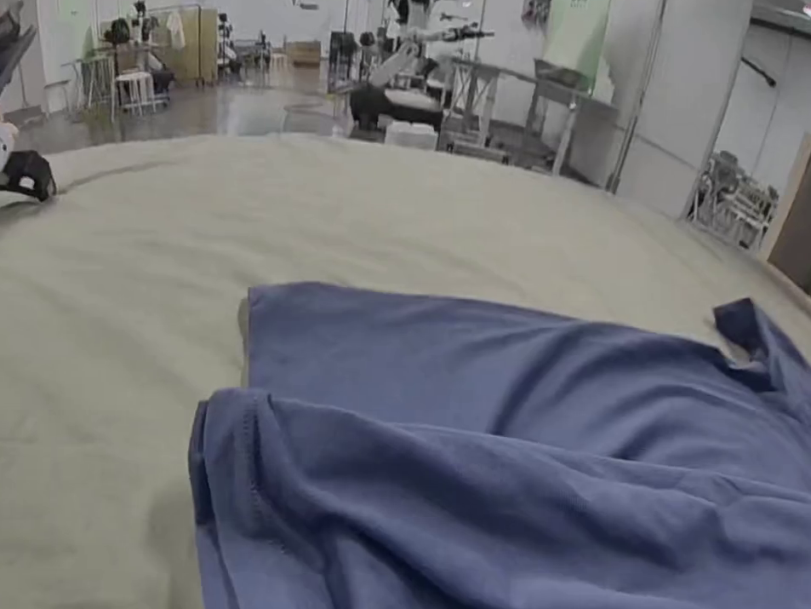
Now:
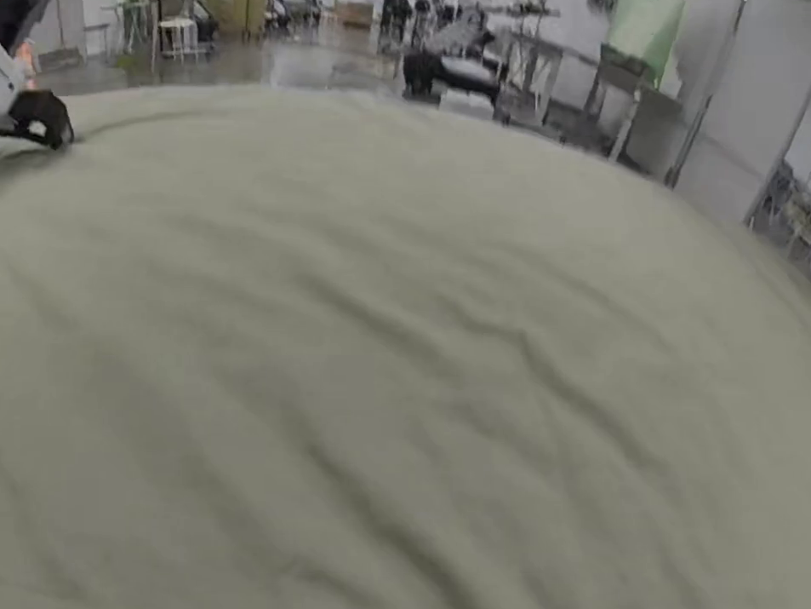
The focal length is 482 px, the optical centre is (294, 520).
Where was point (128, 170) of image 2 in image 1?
[108, 212]
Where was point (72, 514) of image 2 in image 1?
[92, 406]
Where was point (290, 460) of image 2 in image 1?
[233, 368]
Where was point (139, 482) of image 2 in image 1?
[136, 386]
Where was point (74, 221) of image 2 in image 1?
[72, 249]
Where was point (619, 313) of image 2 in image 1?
[493, 276]
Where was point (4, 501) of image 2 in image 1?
[44, 406]
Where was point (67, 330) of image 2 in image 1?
[78, 315]
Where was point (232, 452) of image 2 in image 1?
[195, 367]
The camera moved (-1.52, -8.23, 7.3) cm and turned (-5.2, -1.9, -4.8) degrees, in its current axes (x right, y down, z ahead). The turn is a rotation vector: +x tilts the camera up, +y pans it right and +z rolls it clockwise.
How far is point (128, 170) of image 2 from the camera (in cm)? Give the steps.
Match in image 1: (108, 212)
Lens distortion: too large to triangulate
Estimated depth ≈ 30.7 cm
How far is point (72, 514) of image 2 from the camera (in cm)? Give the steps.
Match in image 1: (92, 406)
Lens distortion: too large to triangulate
Estimated depth ≈ 14.7 cm
